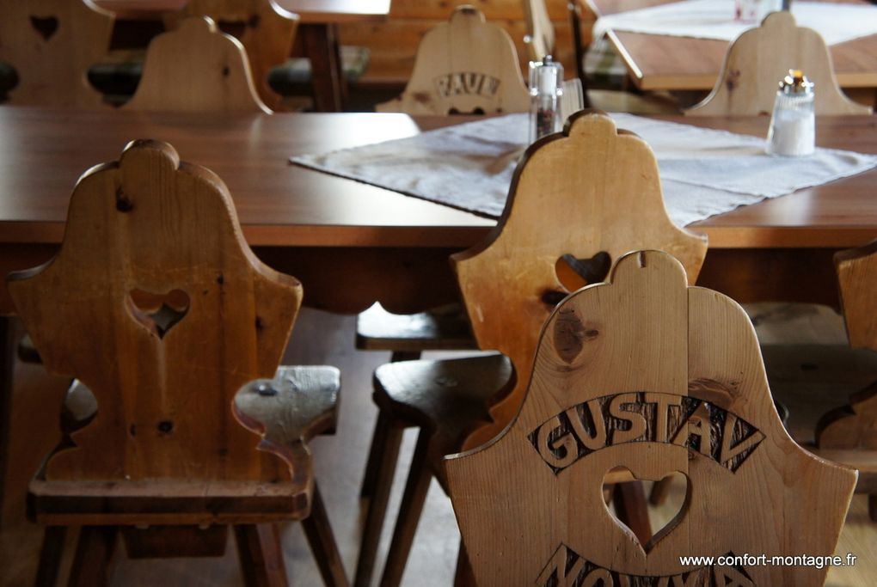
Tell me how far into the scene the wooden chair at pixel (771,68) sits, measured from the camera. Give it in feet.
10.1 ft
Please estimate the real-world length of the salt shaker at pixel (793,118), taking its longest visible dimension. Give it in feet.
0.4 ft
how wide the salt shaker at pixel (793,118) is? Give it in feet.
0.2 ft
So how far is the wooden chair at pixel (771,68) from the salt shaker at pixel (793,118)? Give it in feet.
1.8 ft
